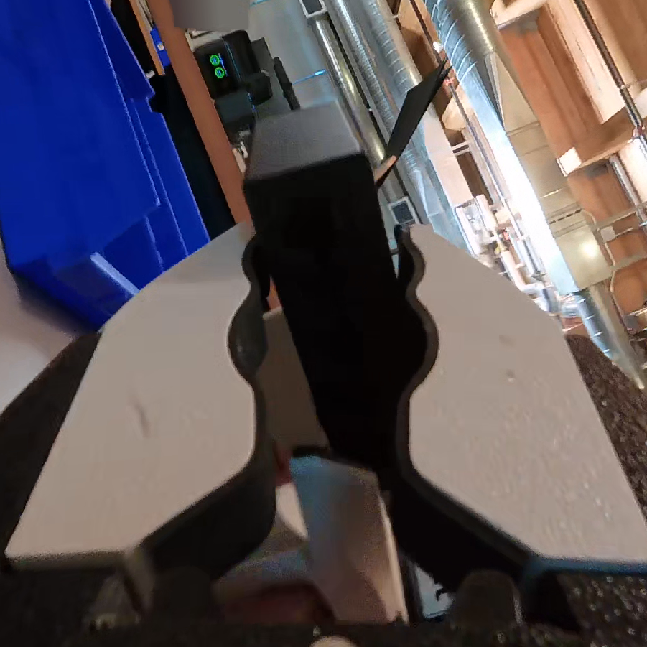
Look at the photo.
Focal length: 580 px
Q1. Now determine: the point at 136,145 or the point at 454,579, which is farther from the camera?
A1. The point at 136,145.

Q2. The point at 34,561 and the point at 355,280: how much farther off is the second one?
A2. 0.049 m.

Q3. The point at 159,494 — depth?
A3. 0.070 m.

